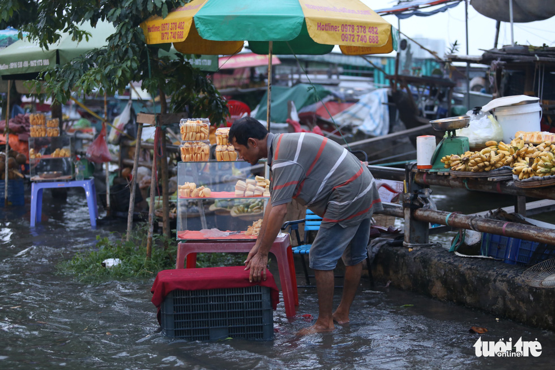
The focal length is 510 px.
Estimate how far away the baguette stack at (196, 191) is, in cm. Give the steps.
Opposite edges: (178, 189), (210, 190)
Actual size parallel to the image plane ≈ 31.2 cm
Size in the image = √((210 − 178)² + (190 − 189)²) = 32 px
Distance = focal length × actual size ÷ size in the image = 510 × 31.2 ÷ 32 = 497.2 cm
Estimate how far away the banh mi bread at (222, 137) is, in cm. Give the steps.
Opposite edges: (222, 127), (222, 145)
Actual size parallel to the image plane ≈ 17.2 cm
Size in the image = 145 − 127 = 18 px
Distance = focal length × actual size ÷ size in the image = 510 × 17.2 ÷ 18 = 487.3 cm
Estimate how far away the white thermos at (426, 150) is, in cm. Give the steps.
Opposite edges: (426, 135), (427, 168)
Actual size parallel to the image plane ≈ 33.8 cm
Size in the image = √((427 − 426)² + (168 − 135)²) = 33 px
Distance = focal length × actual size ÷ size in the image = 510 × 33.8 ÷ 33 = 522.4 cm
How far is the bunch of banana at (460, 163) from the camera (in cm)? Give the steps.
Opposite edges: (450, 161), (468, 161)
Actual size parallel to the image plane ≈ 16.6 cm
Size in the image = 468 − 450 = 18 px
Distance = focal length × actual size ÷ size in the image = 510 × 16.6 ÷ 18 = 470.3 cm
